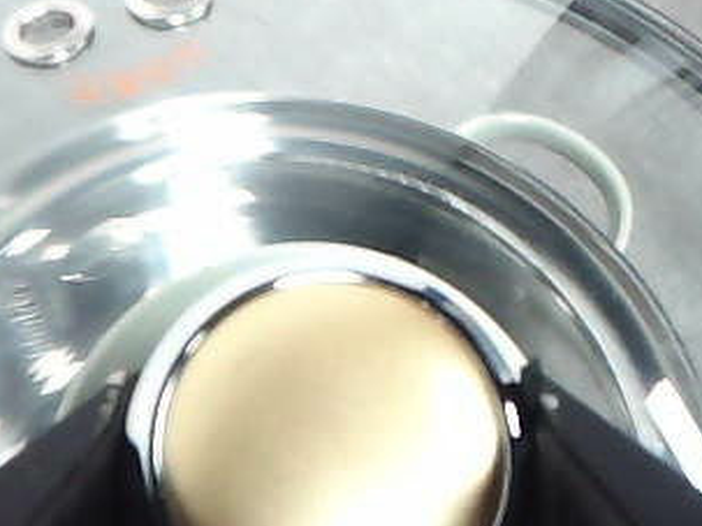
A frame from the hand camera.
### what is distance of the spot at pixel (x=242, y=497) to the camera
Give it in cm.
10.5 cm

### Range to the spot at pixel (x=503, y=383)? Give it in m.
0.116 m

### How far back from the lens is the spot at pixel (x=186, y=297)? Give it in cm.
12.9 cm

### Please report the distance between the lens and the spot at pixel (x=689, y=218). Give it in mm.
507 mm

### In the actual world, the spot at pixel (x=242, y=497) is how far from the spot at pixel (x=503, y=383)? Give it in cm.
3.1 cm

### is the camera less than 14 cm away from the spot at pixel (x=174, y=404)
yes

